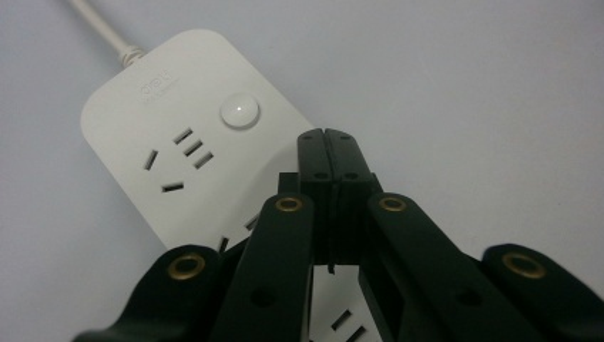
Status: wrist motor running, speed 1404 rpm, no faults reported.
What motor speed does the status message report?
The reported motor speed is 1404 rpm.

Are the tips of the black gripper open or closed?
The tips of the gripper are closed together.

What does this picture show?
A black robotic gripper is held over a white power strip lying on a plain pale surface.

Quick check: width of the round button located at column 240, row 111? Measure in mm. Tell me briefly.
Maybe 15 millimetres.

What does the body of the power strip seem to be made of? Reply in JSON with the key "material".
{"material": "plastic"}

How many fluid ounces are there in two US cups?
There are 16 US fluid ounces in two US cups.

